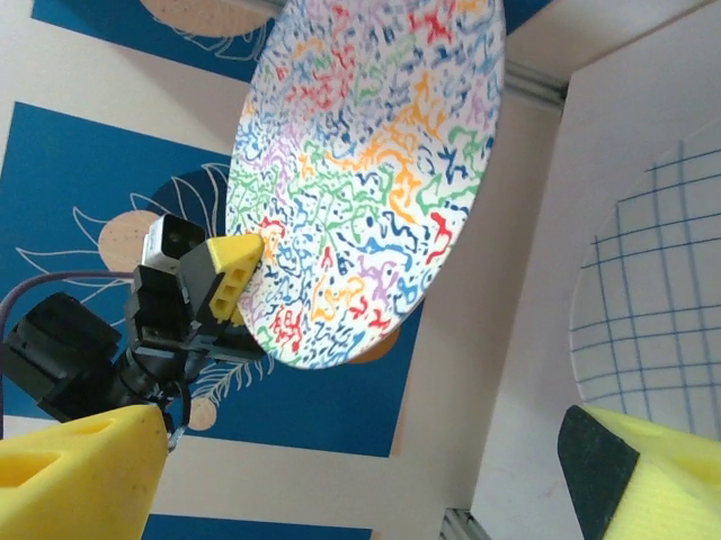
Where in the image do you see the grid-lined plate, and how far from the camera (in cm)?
(660,305), 23.8 cm

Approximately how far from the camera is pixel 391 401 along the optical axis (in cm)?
71.6

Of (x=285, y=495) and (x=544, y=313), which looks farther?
(x=285, y=495)

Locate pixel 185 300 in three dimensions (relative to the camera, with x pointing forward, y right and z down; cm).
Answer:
(32.0, -12.5, 2.2)

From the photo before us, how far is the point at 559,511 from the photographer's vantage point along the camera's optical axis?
522 millimetres

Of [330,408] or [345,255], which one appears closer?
[345,255]

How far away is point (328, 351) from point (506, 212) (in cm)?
59.3

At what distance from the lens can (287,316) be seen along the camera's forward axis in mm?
264

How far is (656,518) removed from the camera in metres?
0.066

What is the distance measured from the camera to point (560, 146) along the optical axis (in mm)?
664

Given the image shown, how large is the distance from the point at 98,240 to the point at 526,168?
0.665 metres

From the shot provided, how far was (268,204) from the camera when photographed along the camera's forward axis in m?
0.309

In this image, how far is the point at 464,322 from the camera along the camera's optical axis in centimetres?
73.5

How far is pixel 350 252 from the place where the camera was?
0.744 feet

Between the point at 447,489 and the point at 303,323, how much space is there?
0.641 m

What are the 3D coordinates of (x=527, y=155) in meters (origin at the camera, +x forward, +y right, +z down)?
(0.738, 0.283, -0.191)

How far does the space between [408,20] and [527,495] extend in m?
0.593

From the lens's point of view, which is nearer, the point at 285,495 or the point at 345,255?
the point at 345,255
